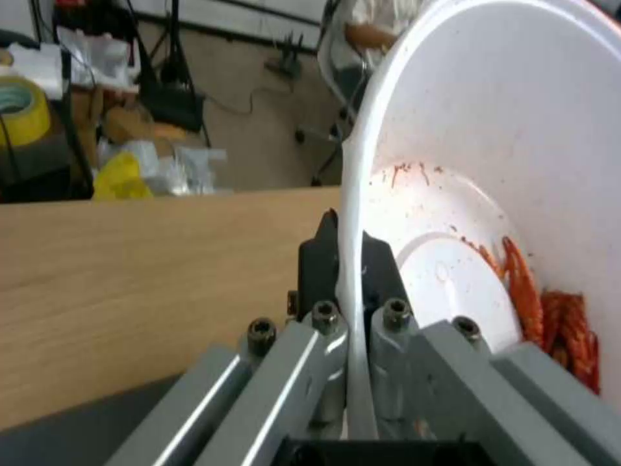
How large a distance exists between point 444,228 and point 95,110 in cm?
163.2

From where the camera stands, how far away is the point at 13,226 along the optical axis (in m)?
0.463

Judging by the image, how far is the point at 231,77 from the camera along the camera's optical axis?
7.823 feet

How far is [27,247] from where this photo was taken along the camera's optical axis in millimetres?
453

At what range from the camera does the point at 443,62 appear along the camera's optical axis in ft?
0.594

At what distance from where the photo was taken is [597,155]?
195mm

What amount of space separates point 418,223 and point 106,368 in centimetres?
41.5

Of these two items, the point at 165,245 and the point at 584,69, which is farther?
the point at 165,245

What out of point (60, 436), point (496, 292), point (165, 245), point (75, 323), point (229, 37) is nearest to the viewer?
point (496, 292)

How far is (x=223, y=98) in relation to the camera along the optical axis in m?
2.206

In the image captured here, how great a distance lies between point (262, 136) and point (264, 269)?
5.477 ft

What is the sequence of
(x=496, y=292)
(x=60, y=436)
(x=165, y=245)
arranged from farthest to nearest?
(x=165, y=245) > (x=60, y=436) > (x=496, y=292)

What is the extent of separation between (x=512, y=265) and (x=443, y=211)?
0.057 m

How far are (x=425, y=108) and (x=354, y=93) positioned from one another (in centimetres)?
166.3

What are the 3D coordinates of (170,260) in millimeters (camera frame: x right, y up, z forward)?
(-234, -35, 524)

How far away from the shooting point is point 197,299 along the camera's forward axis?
504mm

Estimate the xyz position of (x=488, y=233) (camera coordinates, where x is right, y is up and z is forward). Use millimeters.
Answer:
(130, 0, 228)

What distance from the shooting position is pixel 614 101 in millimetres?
183

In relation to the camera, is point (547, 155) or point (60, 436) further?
point (60, 436)

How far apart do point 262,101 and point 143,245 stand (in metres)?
2.000

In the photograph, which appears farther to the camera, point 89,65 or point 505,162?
point 89,65

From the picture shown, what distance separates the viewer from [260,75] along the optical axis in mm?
2548

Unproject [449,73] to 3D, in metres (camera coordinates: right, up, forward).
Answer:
(0.083, 0.072, 0.188)
